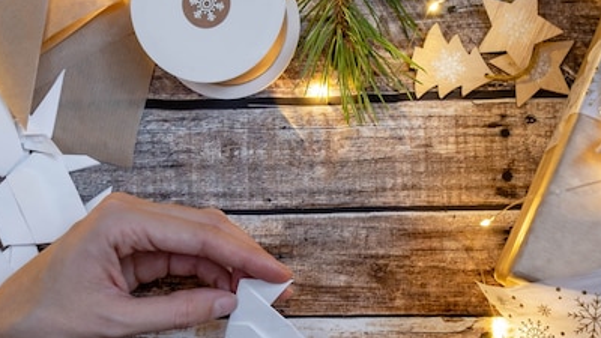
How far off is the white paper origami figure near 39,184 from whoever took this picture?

63.3 cm

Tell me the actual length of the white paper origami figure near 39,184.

9.5 cm

